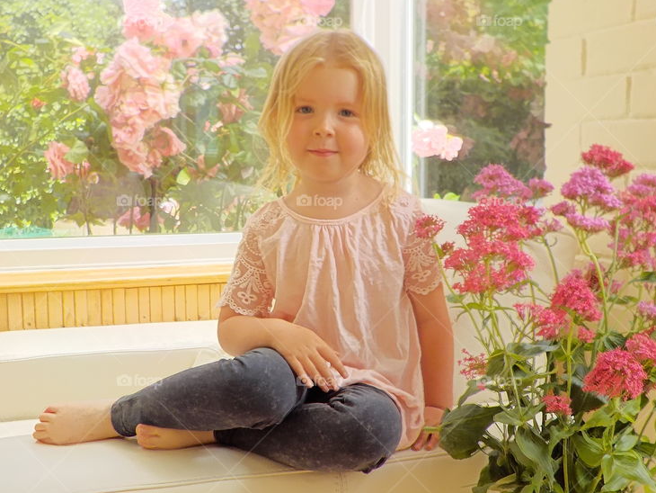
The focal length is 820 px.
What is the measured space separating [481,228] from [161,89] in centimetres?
139

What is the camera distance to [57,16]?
7.09 ft

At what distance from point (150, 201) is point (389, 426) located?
1.25 metres

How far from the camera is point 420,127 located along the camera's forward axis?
8.22 feet

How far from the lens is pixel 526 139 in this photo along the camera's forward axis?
6.92ft

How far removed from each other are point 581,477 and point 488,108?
1362 mm

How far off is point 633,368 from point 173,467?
66 centimetres

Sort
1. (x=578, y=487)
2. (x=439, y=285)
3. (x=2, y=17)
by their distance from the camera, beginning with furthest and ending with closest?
(x=2, y=17), (x=439, y=285), (x=578, y=487)

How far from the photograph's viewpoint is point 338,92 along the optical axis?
4.70 ft

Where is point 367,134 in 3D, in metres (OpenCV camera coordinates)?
(0.07, -0.20, 1.47)

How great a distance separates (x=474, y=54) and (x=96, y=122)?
1063 mm

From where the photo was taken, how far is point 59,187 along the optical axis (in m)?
2.18

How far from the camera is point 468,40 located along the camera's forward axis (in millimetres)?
2353

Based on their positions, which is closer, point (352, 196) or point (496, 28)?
point (352, 196)

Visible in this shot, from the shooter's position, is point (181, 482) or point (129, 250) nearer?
point (181, 482)

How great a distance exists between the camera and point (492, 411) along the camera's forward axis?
46.3 inches

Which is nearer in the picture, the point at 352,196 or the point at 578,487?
the point at 578,487

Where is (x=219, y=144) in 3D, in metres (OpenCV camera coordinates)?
(-0.31, -0.29, 2.33)

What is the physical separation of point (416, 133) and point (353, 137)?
3.56 ft

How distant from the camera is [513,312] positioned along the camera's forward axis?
1.49 m

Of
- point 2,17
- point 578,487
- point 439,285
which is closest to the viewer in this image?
point 578,487

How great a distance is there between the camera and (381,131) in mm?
1490

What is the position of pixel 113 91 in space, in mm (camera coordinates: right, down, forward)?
(-577, -417, 2209)
